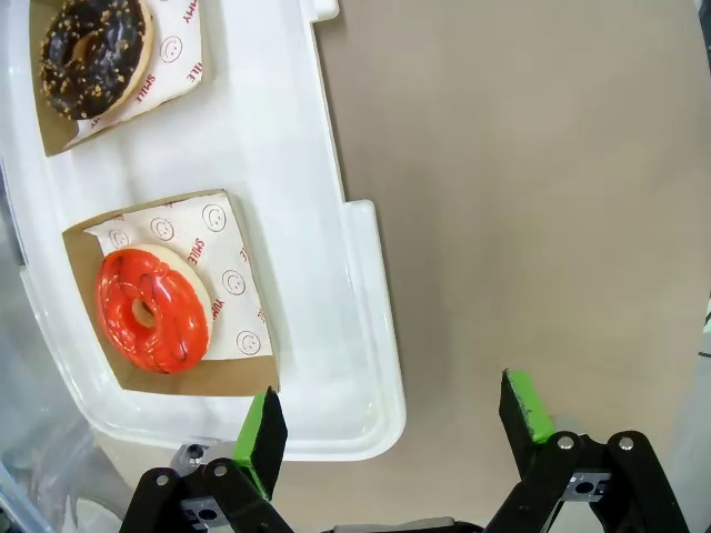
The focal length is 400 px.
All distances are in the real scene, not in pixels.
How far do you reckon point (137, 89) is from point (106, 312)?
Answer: Around 14.8 centimetres
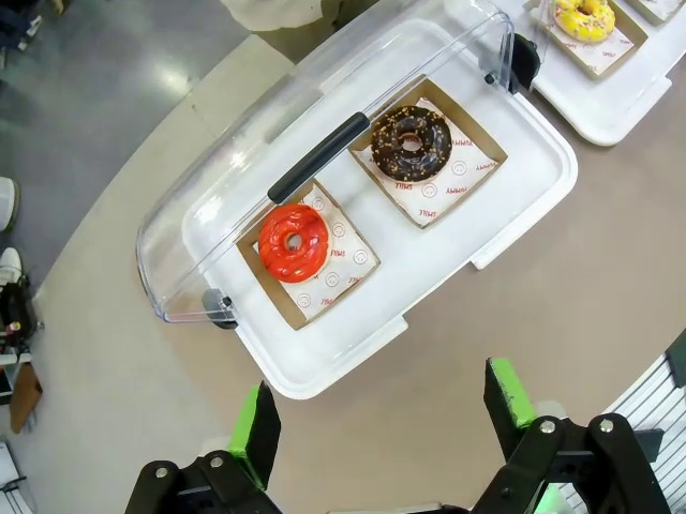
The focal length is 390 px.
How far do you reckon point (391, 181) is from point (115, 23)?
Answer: Around 258.6 centimetres
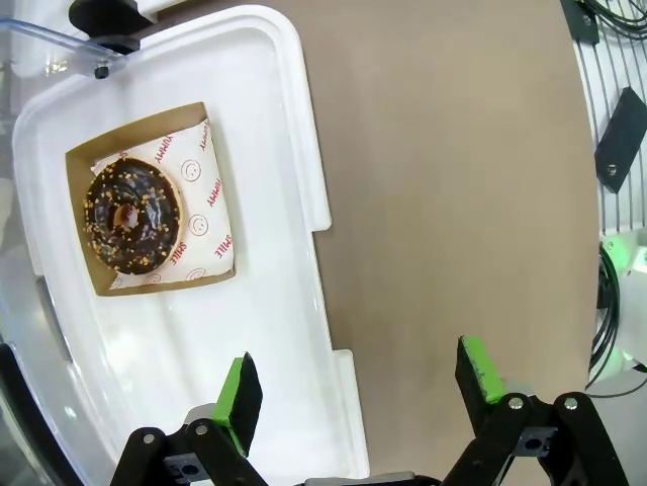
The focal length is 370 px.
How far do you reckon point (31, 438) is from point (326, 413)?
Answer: Around 25.3 centimetres
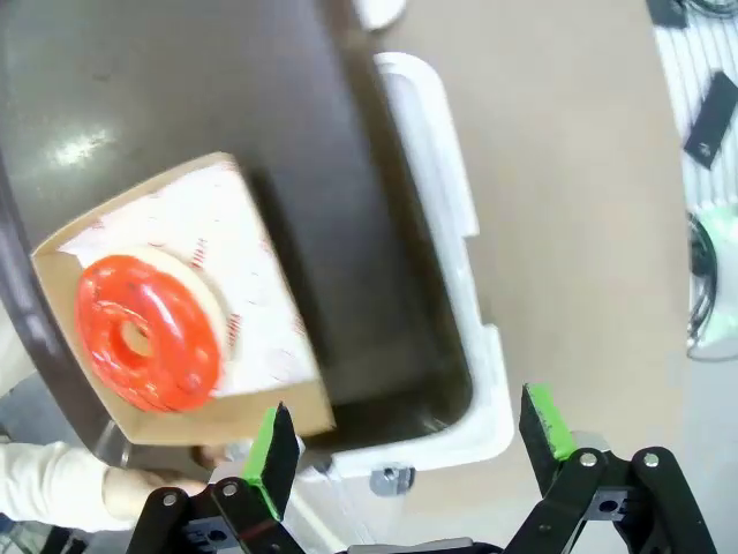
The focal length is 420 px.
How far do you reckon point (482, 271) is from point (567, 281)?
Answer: Around 9.5 centimetres
